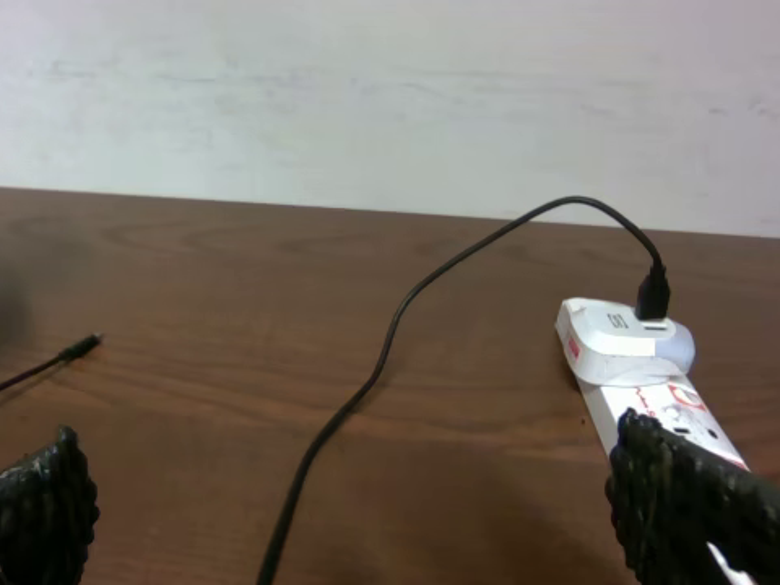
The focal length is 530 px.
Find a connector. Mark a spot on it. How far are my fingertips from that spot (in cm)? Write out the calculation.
Where the fingertips would meet: pixel (338, 483), depth: about 9.5 cm
Connector: pixel (654, 293), depth: about 31.8 cm
Forward = object depth - fingertip depth = 31.8 - 9.5 = 22.3 cm
Right of the fingertips: about 19.1 cm
Down from the fingertips: about -3.3 cm
Total distance = sqrt(forward^2 + right^2 + down^2) = sqrt(22.3^2 + 19.1^2 + (-3.3)^2) = 29.5 cm
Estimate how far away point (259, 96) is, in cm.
57.4
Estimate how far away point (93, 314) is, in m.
0.434
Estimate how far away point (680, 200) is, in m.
0.573
